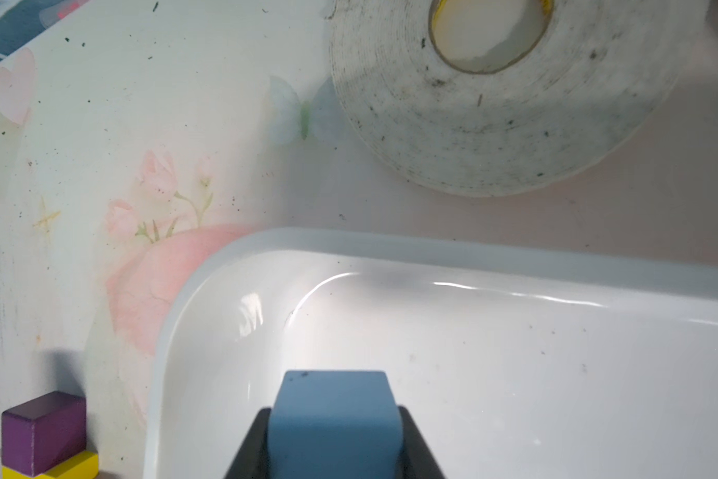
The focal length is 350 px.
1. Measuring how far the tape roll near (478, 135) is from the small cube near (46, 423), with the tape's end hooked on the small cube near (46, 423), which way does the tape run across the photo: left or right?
Right.
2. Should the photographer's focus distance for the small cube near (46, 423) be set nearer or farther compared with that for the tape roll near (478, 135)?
Farther.
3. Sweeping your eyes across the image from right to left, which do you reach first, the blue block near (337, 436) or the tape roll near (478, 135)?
The tape roll.
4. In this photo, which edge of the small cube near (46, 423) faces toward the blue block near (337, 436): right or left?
Right.
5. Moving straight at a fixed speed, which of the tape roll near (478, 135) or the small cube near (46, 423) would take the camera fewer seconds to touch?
The tape roll.
